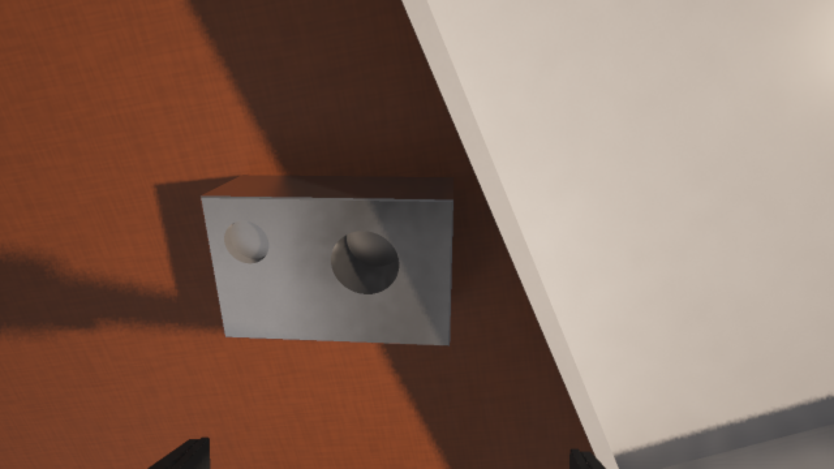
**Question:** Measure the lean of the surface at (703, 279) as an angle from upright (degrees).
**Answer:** ~90°.

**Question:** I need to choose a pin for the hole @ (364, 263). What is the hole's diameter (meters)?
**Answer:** ~0.02 metres.

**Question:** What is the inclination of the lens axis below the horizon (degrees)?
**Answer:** ~69°.

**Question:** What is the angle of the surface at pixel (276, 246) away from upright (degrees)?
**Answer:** ~90°.

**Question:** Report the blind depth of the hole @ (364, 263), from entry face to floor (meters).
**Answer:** ~0.02 metres.

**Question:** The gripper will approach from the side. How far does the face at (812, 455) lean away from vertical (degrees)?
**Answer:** ~0°.

